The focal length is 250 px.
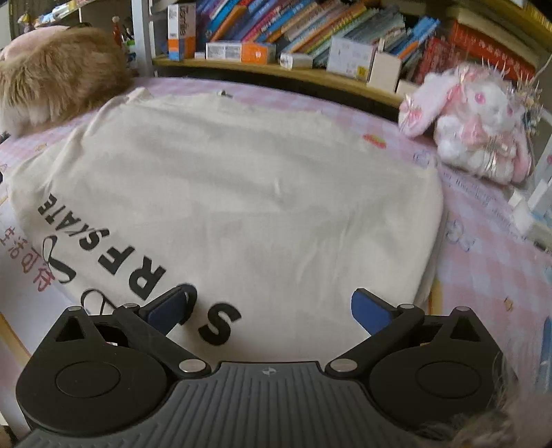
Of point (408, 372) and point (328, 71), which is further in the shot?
point (328, 71)

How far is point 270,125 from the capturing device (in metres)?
0.300

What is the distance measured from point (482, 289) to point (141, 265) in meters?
0.286

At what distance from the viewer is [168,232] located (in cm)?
18.9

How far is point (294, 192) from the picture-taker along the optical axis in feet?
0.739

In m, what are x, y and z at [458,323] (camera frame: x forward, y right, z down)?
(0.067, 0.067, 0.033)

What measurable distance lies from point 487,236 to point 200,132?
1.194 feet

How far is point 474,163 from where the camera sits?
0.266 m

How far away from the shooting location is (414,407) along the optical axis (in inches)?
1.44

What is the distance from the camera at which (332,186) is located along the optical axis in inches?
9.04

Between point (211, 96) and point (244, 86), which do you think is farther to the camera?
point (244, 86)

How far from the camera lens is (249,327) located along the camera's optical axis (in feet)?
0.474

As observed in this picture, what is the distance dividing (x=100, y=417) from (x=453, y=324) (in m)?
0.100

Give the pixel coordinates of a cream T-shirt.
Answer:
(248, 192)

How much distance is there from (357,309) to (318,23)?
0.518 metres

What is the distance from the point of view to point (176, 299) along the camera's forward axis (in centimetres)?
11.4

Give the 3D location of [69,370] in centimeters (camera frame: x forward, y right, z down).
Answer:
(4.2, -4.8, 3.4)

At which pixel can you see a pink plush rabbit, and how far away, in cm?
[472,130], 25.3 cm

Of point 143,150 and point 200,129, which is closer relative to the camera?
point 143,150
